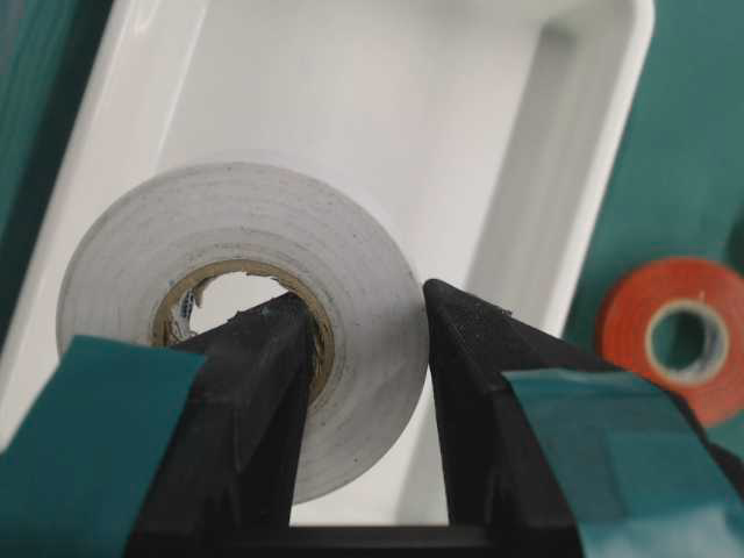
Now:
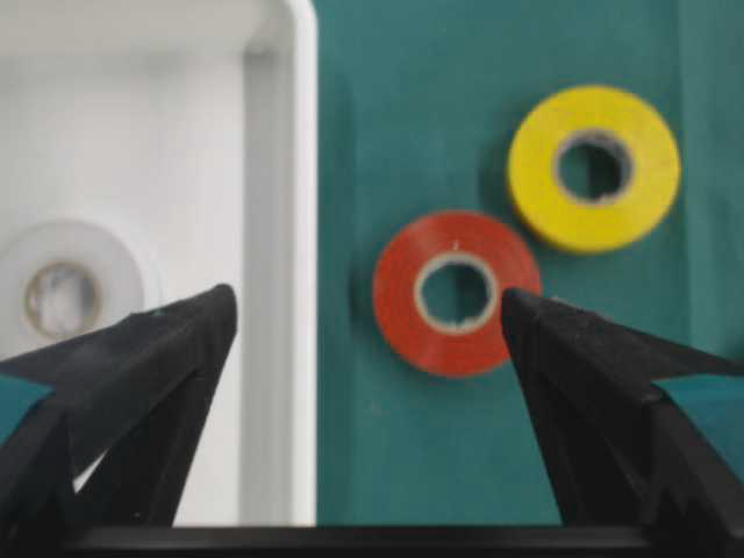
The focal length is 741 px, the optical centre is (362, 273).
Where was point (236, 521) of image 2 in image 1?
[397, 489]
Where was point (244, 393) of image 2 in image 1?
hidden
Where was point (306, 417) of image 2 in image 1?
hidden
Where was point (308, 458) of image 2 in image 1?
hidden
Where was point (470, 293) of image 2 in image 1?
[685, 347]
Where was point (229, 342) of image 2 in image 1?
moved
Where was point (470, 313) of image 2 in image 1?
[683, 363]
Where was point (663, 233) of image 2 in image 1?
out of view
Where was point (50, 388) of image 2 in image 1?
on the gripper
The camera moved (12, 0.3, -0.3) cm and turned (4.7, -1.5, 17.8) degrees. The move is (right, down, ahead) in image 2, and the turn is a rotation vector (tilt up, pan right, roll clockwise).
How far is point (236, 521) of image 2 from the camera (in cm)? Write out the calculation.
Same point in image 1: (397, 489)
Lens distortion: small
With the camera's turn undone = (397, 489) rotated by (-4.7, 1.5, -17.8) degrees = (493, 531)
Disparity in x = 493 - 236 = 257 px
Pixels from centre = 493 - 362 = 131 px
Depth = (focal length * move right - pixels from centre * move ahead) / disparity = (741 * 12 - 131 * (-0.3)) / 257 = (8892 - (-39.3)) / 257 = 8931.3 / 257 = 34.8 cm
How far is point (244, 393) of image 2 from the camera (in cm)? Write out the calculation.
Same point in image 1: hidden, so can't triangulate
Estimated depth ≈ 35.2 cm
